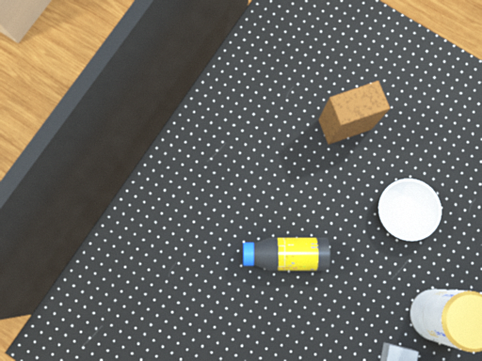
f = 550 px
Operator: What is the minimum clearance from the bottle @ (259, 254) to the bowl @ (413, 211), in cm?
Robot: Around 7.5 centimetres
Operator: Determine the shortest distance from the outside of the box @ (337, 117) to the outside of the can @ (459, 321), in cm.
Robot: Around 23.0 centimetres
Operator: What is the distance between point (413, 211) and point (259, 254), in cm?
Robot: Around 22.2 centimetres
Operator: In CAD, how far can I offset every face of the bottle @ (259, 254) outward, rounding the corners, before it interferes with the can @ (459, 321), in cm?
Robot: Around 12.1 centimetres
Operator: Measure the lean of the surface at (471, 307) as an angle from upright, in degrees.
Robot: Around 90 deg
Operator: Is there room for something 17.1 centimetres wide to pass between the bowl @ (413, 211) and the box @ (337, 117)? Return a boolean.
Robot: False
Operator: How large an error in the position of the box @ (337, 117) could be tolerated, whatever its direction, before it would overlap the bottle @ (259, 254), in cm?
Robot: Around 13.2 centimetres
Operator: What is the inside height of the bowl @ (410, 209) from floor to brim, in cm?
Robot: Around 2.6 centimetres
